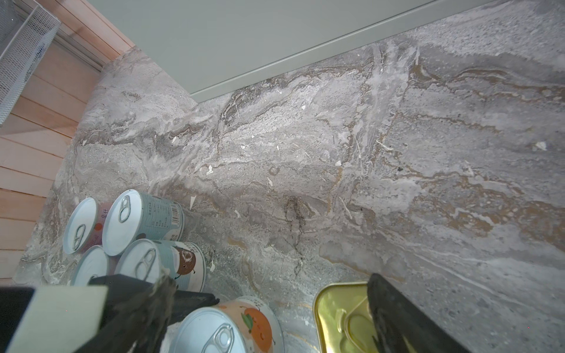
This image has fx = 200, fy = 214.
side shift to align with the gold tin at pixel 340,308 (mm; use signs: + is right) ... 48
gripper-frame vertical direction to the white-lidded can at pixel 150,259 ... down
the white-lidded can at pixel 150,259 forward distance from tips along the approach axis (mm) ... 81
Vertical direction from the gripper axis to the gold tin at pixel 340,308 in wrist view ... down
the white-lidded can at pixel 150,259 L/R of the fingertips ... left
